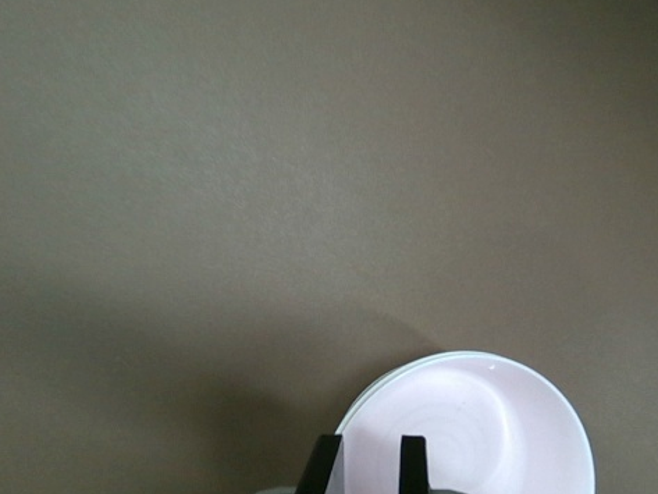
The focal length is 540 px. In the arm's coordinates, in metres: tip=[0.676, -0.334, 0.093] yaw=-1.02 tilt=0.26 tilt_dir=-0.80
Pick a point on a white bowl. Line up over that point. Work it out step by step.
White bowl: pixel (507, 444)
Going straight down, the gripper lands at: (333, 387)
Gap right in the picture ≈ 0.082 m
Gap up in the picture ≈ -0.031 m
Picture right, in the arm's axes = (cos(yaw), sin(yaw)) = (cos(-1.02), sin(-1.02)) = (0.523, -0.852)
Picture up, in the arm's axes = (-sin(yaw), cos(yaw)) = (0.852, 0.523)
Move = gap right × picture right + gap up × picture up = 0.082 × (0.523, -0.852) + (-0.031) × (0.852, 0.523) = (0.016, -0.086) m
Goal = tip + move = (0.676, -0.334) + (0.016, -0.086) = (0.692, -0.420) m
Length of the move = √(0.016² + (-0.086)²) = 0.087 m
Lined up before the move (within 0.02 m)? 0.087 ≥ 0.02, so no
